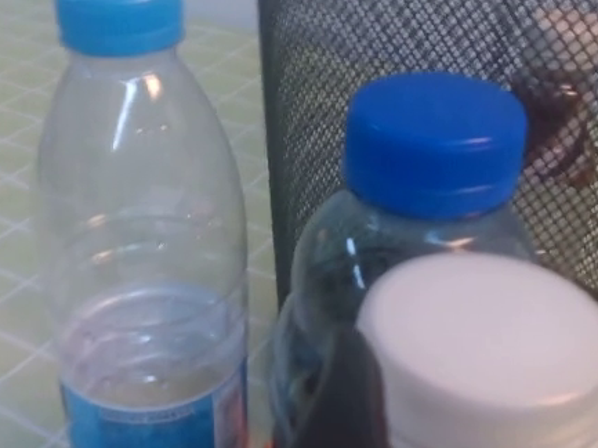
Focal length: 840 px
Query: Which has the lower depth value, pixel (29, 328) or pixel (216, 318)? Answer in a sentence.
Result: Of pixel (216, 318) and pixel (29, 328), the one nearer the lens is pixel (216, 318).
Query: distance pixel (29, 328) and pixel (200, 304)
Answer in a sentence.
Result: Taking depth into account, pixel (29, 328) and pixel (200, 304) are 21.8 centimetres apart.
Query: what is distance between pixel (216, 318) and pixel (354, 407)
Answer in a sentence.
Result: Pixel (216, 318) and pixel (354, 407) sit about 15.9 centimetres from each other.
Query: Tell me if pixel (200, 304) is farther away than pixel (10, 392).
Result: no
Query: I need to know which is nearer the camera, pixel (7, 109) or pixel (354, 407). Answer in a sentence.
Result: Out of pixel (7, 109) and pixel (354, 407), closest to the camera is pixel (354, 407).
